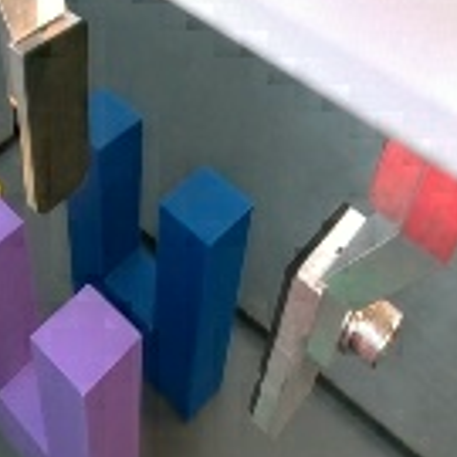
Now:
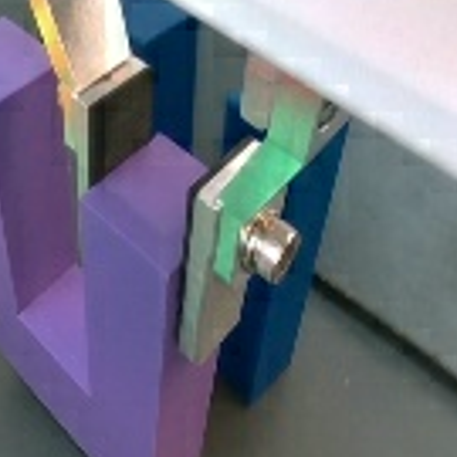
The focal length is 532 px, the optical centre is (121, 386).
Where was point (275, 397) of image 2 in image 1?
[207, 416]
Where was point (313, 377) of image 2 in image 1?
[237, 398]
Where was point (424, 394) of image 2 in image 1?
[323, 411]
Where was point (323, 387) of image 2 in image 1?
[245, 407]
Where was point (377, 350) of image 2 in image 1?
hidden
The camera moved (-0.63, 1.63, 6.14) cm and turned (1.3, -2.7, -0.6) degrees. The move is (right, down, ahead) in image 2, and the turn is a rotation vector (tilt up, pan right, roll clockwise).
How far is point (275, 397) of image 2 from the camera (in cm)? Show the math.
In image 1: (207, 416)
Lens distortion: small, but non-square pixels can throw off triangulation
Depth ≈ 24.1 cm
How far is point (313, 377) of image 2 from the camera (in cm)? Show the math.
In image 1: (237, 398)
Lens distortion: small
Corrected for the turn = (237, 398) rotated by (-1.3, 2.7, 0.6) degrees = (263, 412)
Disparity in x = 263 - 313 = -50 px
Pixels from centre = 263 - 121 = 142 px
Depth = (focal length × move right - pixels from centre × move ahead) / disparity = (532 × (-0.63) - 142 × 6.14) / (-50) = (-335.16 - 871.88) / (-50) = -1207.04 / (-50) = 24.1 cm
